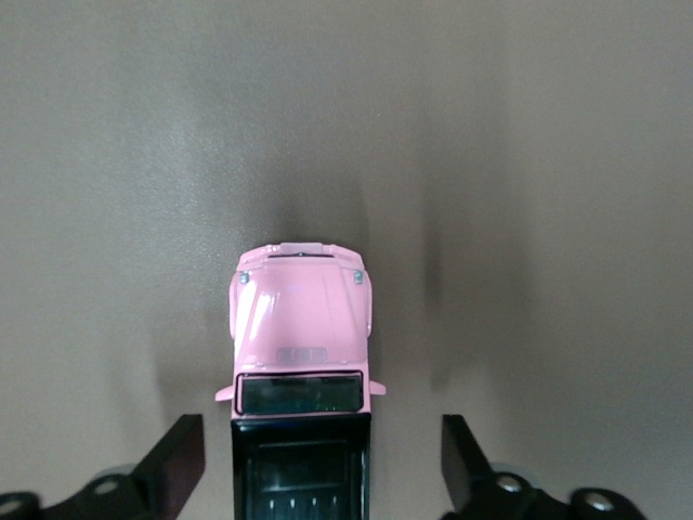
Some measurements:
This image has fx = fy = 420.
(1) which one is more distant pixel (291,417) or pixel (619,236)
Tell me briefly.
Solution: Probably pixel (619,236).
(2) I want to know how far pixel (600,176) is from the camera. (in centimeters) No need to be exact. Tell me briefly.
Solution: Somewhere near 18 cm.
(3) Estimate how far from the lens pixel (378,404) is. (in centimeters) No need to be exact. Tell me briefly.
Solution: Around 18 cm.
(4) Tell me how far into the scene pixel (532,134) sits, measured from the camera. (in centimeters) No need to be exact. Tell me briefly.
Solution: 18 cm from the camera.
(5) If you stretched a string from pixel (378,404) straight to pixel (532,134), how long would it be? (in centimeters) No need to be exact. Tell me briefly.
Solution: ~13 cm
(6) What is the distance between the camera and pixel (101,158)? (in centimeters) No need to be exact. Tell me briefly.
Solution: Roughly 16 cm.
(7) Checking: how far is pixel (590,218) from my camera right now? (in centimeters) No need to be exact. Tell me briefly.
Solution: Roughly 18 cm.
